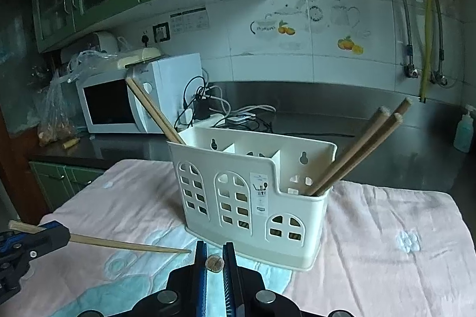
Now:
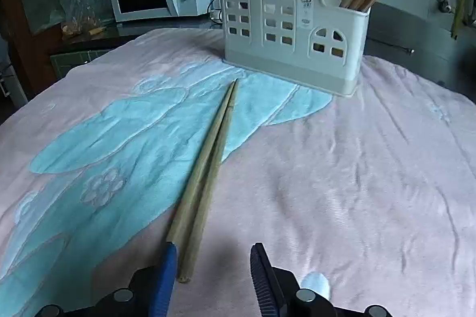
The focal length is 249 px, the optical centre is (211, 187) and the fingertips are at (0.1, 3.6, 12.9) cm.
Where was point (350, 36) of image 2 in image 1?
[307, 221]
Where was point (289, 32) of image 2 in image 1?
[245, 218]
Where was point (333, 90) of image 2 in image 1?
[292, 266]
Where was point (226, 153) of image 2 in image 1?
out of view
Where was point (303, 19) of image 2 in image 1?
[258, 207]
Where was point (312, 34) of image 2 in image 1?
[269, 221]
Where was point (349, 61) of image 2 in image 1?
[308, 243]
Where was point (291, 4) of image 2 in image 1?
[244, 191]
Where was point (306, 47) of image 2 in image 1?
[263, 232]
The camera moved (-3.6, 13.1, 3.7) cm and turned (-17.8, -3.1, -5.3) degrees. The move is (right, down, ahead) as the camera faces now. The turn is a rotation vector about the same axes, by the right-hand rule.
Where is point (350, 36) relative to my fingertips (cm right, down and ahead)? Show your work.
In image 1: (307, 221)
Lens distortion: too large to triangulate
Estimated depth ~ 19.8 cm
Right of the camera ~ 14.8 cm
Down from the camera ~ -16.1 cm
Offset = (right, down, depth) - fingertips = (14.8, -16.1, 19.8) - (0.1, 3.6, 12.9) = (14.7, -19.7, 6.9) cm
Between the fingers? no
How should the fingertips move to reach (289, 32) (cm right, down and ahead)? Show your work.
In image 1: (245, 218)
Lens distortion: too large to triangulate
Estimated depth ~ 23.7 cm
Right of the camera ~ 9.1 cm
Down from the camera ~ -17.8 cm
Offset = (right, down, depth) - fingertips = (9.1, -17.8, 23.7) - (0.1, 3.6, 12.9) = (9.0, -21.4, 10.8) cm
Between the fingers? no
